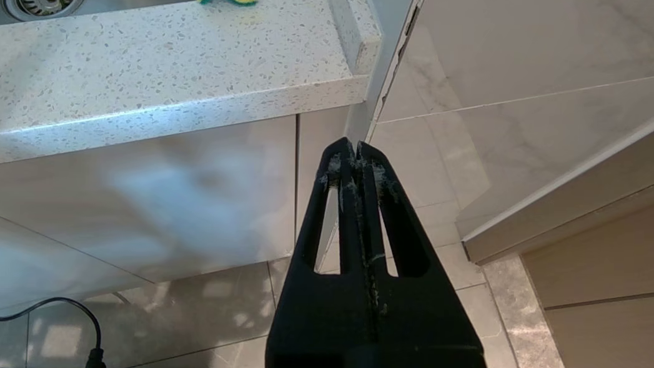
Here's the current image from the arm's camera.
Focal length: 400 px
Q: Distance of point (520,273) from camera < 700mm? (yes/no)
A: No
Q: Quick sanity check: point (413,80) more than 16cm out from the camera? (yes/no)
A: Yes
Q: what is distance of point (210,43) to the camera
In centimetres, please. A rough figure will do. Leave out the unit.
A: 31
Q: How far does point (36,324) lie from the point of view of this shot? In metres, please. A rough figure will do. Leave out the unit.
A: 0.92
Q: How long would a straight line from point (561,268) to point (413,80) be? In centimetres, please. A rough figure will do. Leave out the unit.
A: 84
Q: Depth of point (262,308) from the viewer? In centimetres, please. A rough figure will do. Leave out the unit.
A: 99
